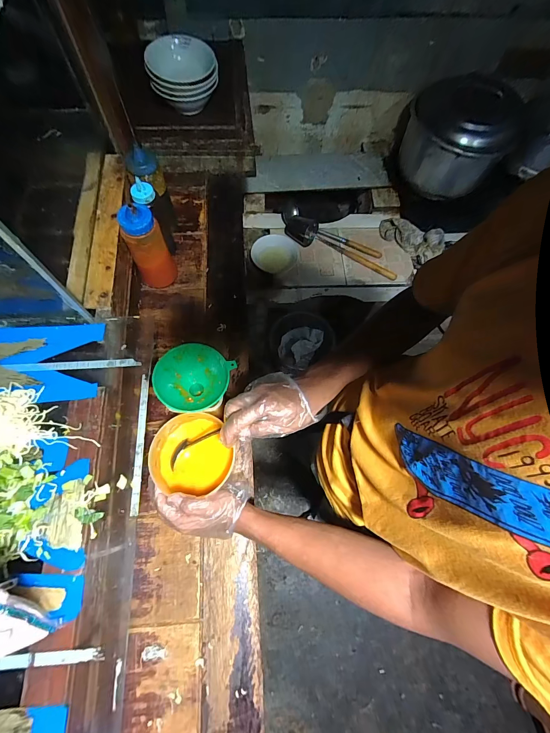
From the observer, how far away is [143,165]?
610 mm

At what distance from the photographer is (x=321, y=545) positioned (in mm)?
421

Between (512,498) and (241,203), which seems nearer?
(512,498)

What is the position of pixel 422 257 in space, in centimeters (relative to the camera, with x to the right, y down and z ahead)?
(52.6, -38.8, 114.4)

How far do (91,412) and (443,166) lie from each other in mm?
1272

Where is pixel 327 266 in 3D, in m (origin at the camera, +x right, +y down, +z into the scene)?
(0.186, -0.353, 1.123)

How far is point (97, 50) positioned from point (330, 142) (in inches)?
37.49

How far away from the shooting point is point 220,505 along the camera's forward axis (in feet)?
1.53

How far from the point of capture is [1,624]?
33.1cm

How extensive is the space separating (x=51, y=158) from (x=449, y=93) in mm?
1245

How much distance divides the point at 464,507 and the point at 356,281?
0.94 meters

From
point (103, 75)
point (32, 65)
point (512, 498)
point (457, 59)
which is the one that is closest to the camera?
point (512, 498)

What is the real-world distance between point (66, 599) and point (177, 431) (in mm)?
245

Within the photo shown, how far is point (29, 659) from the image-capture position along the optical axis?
0.37 m

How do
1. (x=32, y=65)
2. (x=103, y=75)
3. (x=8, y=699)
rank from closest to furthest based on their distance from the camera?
(x=8, y=699) < (x=103, y=75) < (x=32, y=65)

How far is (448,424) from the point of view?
0.901 feet

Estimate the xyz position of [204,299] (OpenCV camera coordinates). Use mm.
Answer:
(-156, -148, 704)

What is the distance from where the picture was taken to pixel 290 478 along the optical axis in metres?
1.42

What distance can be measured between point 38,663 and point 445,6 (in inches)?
68.27

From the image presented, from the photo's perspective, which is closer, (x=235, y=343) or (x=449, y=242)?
(x=235, y=343)

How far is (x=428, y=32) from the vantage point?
1011mm

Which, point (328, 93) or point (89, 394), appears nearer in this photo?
point (89, 394)

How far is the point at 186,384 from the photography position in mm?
550
